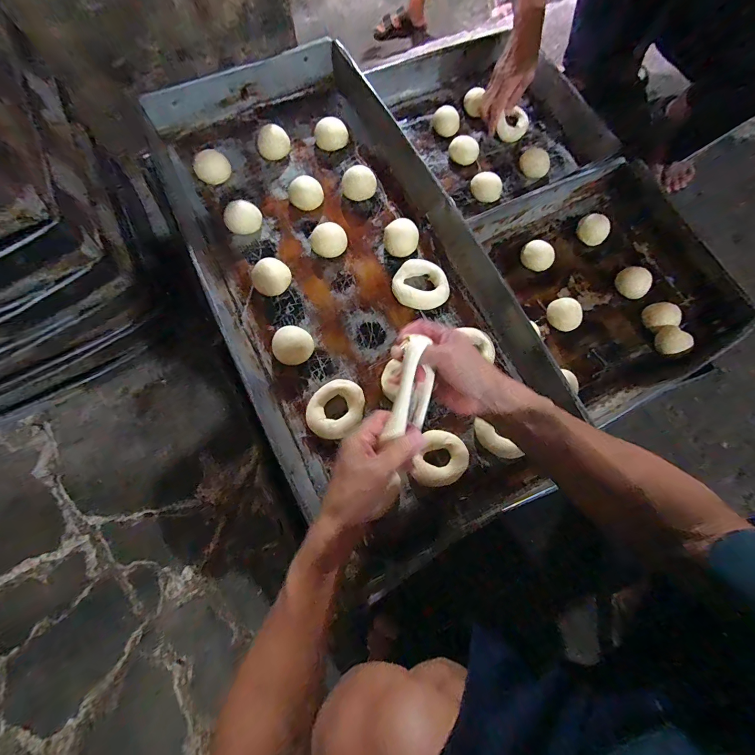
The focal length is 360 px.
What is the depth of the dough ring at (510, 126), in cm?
74.1
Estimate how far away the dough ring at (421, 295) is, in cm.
55.0
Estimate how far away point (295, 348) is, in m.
0.508
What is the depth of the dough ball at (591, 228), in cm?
67.0
